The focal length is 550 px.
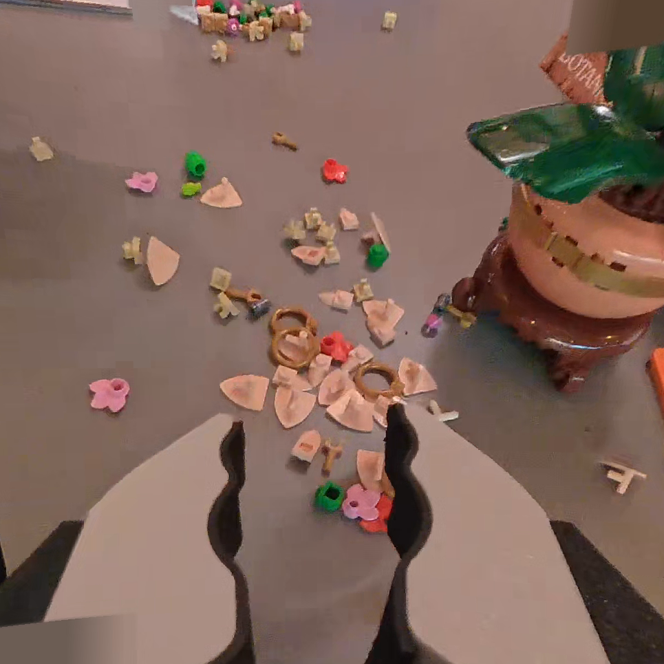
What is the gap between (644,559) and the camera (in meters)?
0.20

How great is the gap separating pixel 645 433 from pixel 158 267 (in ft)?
0.74

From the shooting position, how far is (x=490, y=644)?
0.211ft

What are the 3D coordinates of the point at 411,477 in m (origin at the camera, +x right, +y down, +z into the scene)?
(0.015, 0.028, 0.099)

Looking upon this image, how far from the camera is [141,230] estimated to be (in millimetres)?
274

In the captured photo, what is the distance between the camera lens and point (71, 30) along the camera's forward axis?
0.38 meters

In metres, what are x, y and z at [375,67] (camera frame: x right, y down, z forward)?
(0.029, -0.159, 0.409)

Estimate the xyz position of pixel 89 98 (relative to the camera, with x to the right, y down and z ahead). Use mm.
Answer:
(-129, -116, 335)

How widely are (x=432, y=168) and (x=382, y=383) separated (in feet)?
0.52

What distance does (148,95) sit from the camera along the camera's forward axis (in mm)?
346

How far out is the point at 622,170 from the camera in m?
0.18

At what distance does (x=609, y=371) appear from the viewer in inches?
10.34

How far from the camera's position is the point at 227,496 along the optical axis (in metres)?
0.09

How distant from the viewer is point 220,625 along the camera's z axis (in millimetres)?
66
